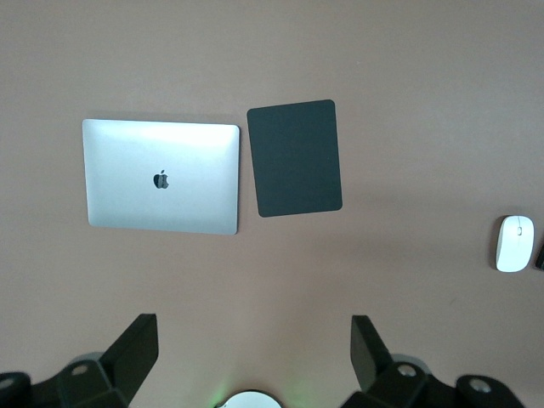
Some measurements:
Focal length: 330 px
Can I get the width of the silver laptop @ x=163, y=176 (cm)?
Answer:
21.0
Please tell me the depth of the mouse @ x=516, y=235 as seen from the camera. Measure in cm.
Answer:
60.9
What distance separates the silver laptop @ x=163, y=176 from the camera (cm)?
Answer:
63.9
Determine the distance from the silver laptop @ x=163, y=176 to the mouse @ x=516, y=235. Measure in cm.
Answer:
67.7
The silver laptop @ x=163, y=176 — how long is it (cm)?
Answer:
30.5
